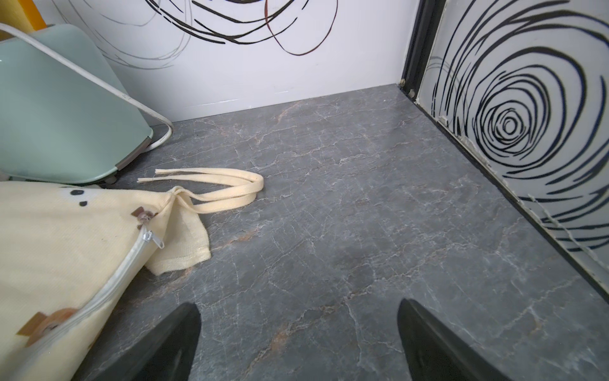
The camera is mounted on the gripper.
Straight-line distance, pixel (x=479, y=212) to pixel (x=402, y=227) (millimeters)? 81 millimeters
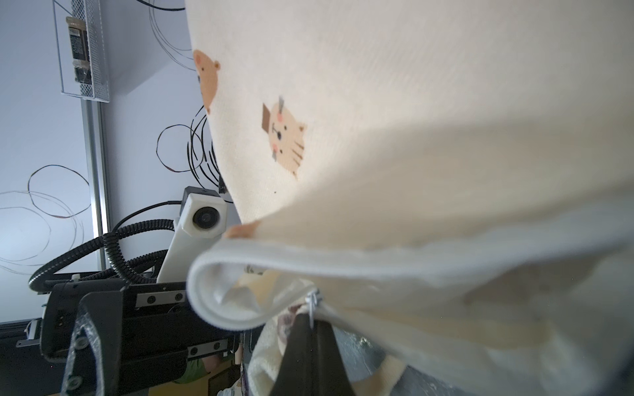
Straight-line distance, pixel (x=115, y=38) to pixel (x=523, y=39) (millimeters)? 758 millimeters
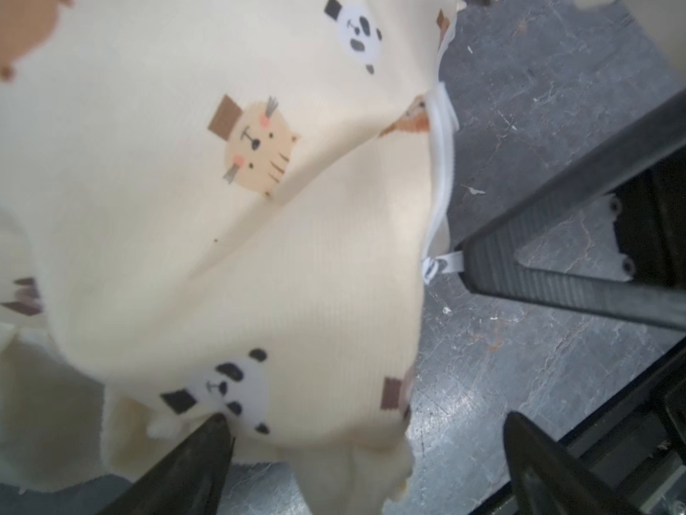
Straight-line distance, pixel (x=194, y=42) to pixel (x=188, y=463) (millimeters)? 118 millimeters
